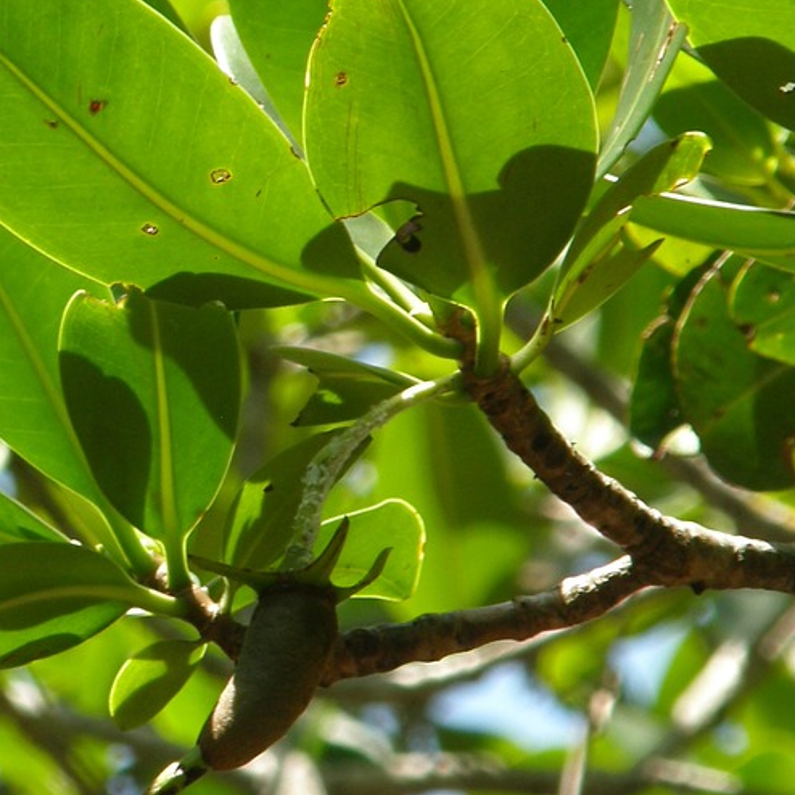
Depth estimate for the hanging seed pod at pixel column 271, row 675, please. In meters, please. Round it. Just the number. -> 0.48
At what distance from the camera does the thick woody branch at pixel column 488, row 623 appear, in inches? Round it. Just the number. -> 20
